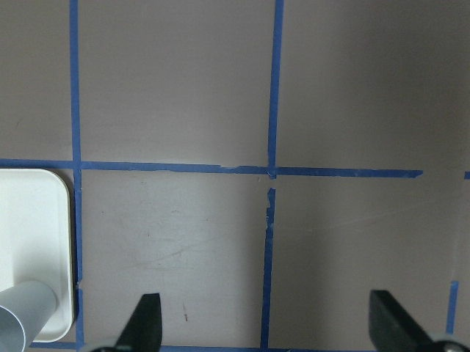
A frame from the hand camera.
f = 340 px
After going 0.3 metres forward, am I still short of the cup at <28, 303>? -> No.
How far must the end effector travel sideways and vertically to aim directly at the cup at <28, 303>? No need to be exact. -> Adjust 0.25 metres to the left and 0.11 metres down.
